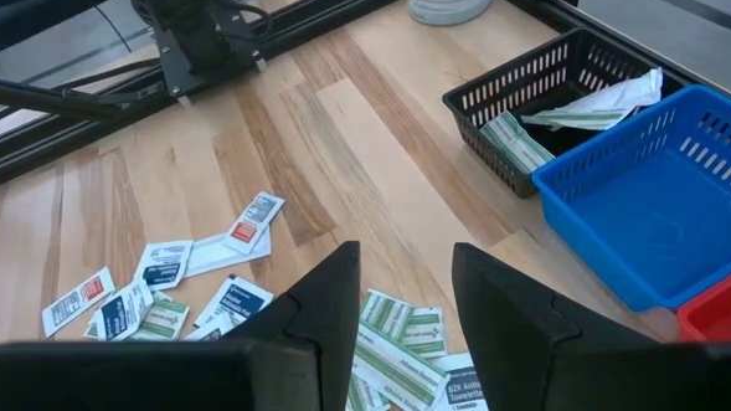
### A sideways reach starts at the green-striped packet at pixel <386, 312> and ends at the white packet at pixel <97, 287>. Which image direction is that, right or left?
Left

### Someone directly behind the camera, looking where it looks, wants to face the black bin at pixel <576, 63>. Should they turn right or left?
Right

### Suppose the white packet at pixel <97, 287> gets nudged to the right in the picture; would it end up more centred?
Yes

